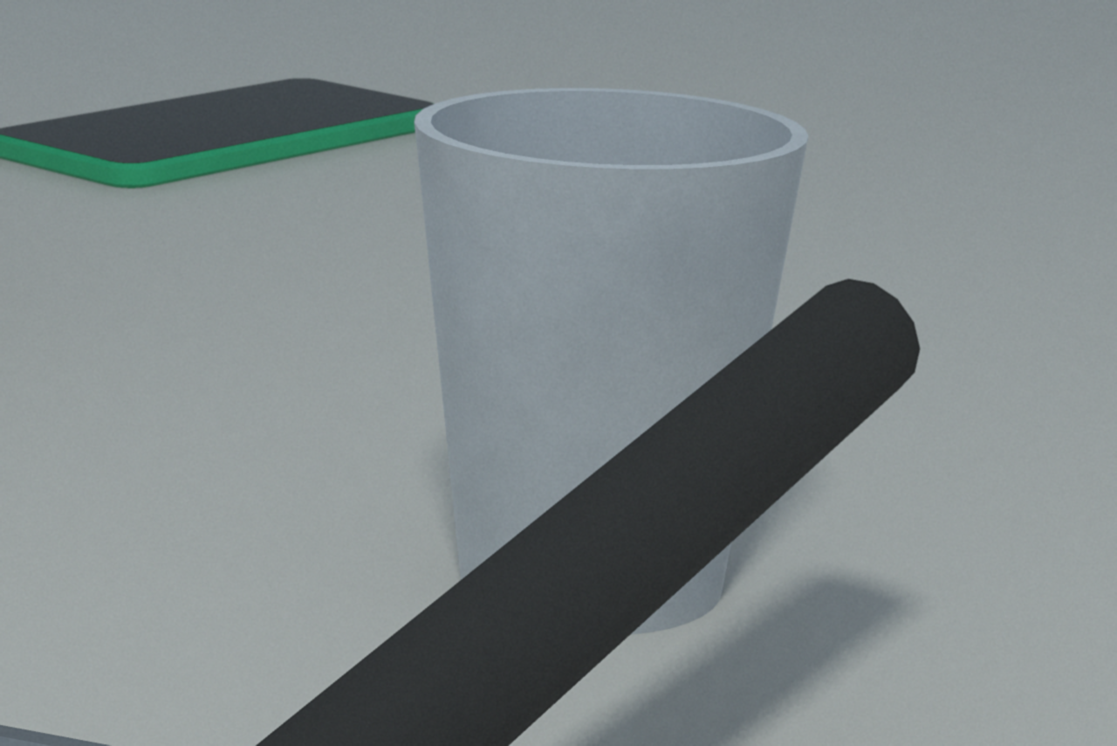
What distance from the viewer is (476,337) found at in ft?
1.513

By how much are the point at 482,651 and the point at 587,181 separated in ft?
0.401

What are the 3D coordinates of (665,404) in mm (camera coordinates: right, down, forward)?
(19, 6, 458)

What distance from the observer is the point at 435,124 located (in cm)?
47.7

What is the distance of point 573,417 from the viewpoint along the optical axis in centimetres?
45.7

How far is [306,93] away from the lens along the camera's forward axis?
922 mm

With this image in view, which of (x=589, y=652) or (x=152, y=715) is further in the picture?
(x=152, y=715)

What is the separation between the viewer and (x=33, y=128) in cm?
84.7

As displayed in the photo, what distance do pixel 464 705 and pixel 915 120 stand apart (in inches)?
25.82

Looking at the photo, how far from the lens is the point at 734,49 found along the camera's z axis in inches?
43.08

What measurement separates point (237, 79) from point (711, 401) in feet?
2.031

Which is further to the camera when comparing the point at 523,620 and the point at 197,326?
the point at 197,326

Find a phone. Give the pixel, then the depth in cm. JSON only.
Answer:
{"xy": [209, 132], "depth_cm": 85.2}

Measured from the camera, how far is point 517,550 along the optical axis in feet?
1.179

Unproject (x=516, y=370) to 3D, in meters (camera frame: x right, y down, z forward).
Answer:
(-0.008, 0.000, 0.458)

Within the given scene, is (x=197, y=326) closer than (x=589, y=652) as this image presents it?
No

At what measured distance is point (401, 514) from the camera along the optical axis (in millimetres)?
533

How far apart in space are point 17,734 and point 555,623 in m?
0.075
